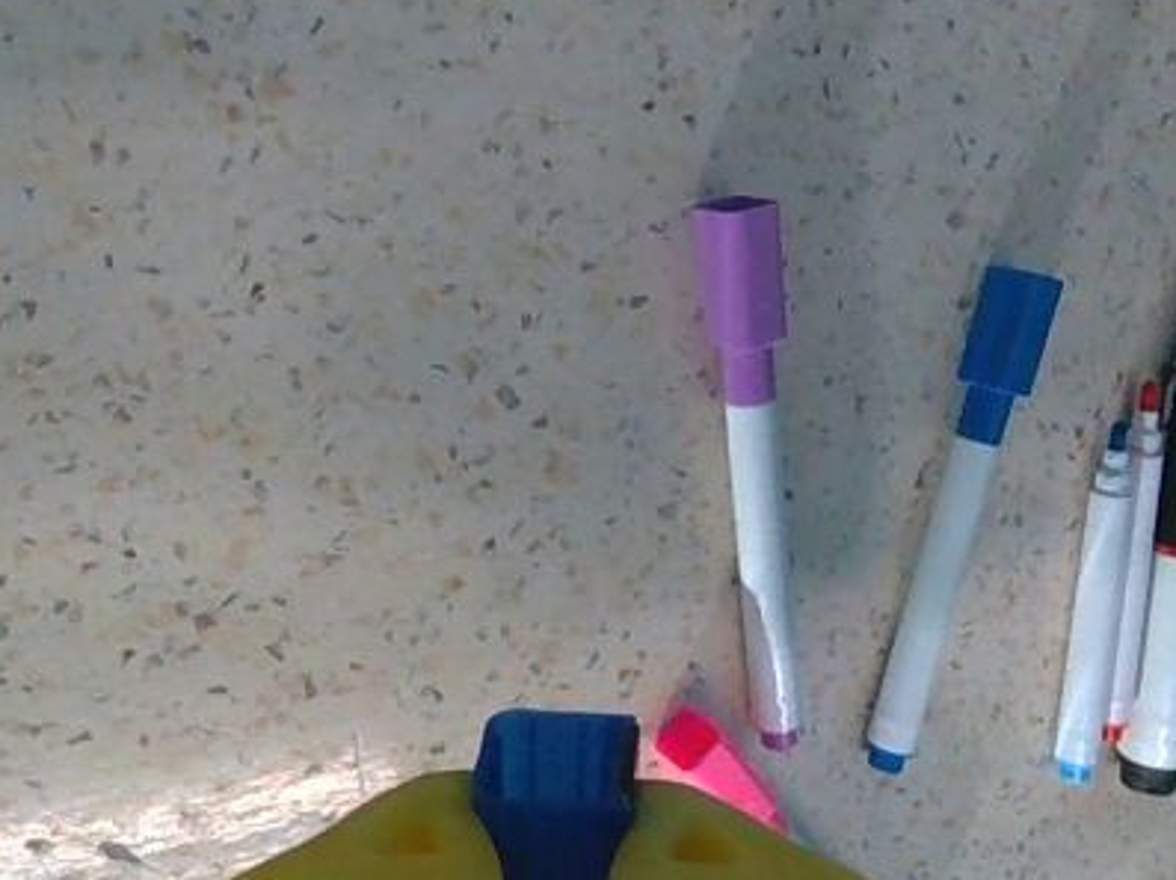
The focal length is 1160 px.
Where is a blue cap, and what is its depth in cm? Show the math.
Location: (1017, 306)
Edges: (980, 442), (1026, 271)
Apparent size = √((1026 − 980)² + (442 − 271)²) = 177 px
Actual size ≈ 3.5 cm
Distance = focal length × actual size / apparent size = 1160 × 3.5 / 177 = 22.9 cm
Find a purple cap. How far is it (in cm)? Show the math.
Location: (739, 226)
Edges: (733, 196), (756, 405)
Apparent size = √((756 − 733)² + (405 − 196)²) = 210 px
Actual size ≈ 3.6 cm
Distance = focal length × actual size / apparent size = 1160 × 3.6 / 210 = 19.9 cm
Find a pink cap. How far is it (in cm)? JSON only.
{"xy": [700, 760], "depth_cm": 21.6}
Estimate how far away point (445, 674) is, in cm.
19.5
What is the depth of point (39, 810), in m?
0.169
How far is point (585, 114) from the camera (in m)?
0.184
